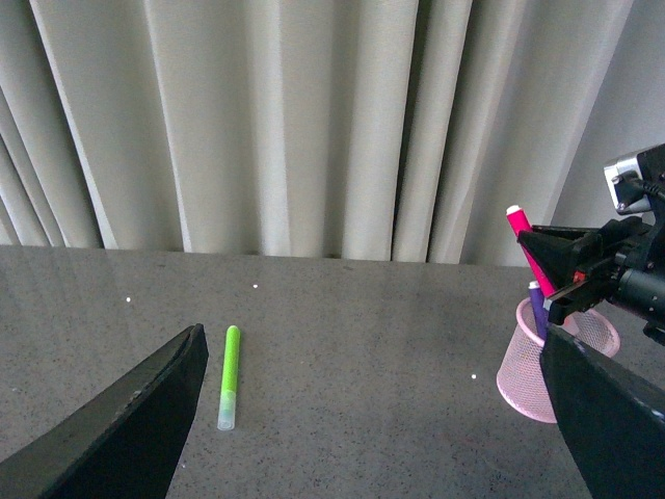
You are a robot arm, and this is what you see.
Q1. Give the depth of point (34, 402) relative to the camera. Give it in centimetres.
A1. Point (34, 402) sits about 40.7 centimetres away.

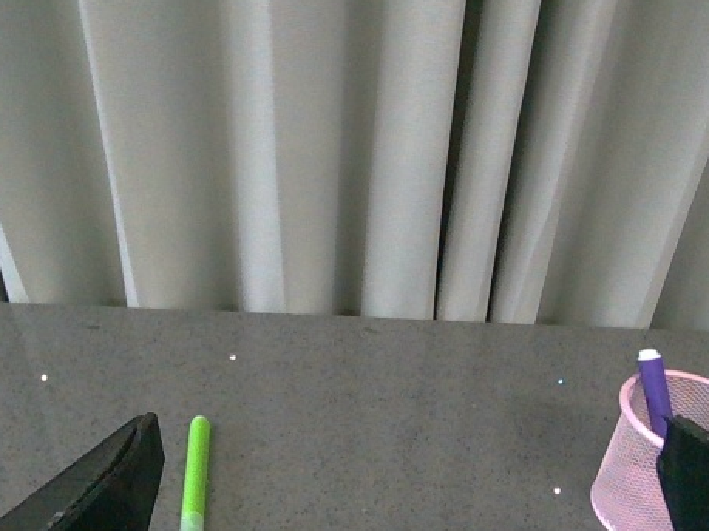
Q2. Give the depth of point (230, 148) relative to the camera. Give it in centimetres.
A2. Point (230, 148) sits about 60.5 centimetres away.

